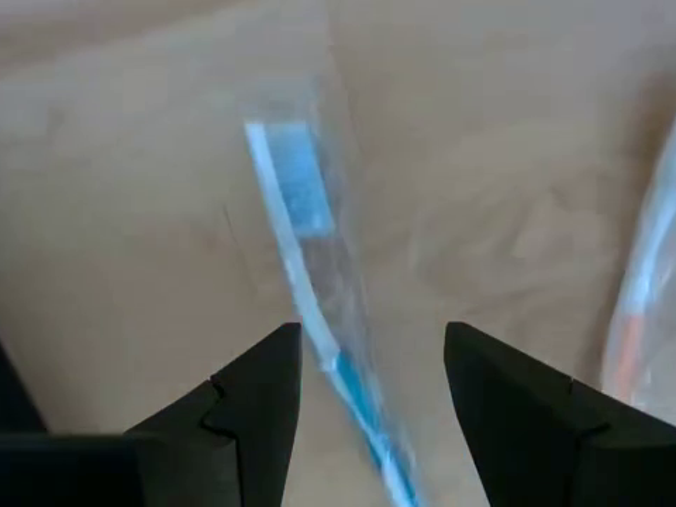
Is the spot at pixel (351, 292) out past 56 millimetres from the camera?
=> Yes.
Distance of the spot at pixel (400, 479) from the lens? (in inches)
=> About 6.3 inches.
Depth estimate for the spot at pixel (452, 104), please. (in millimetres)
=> I'd say 120 millimetres.
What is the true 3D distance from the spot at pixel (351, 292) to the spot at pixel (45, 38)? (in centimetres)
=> Roughly 10.8 centimetres.
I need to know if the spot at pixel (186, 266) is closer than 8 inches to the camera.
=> Yes.
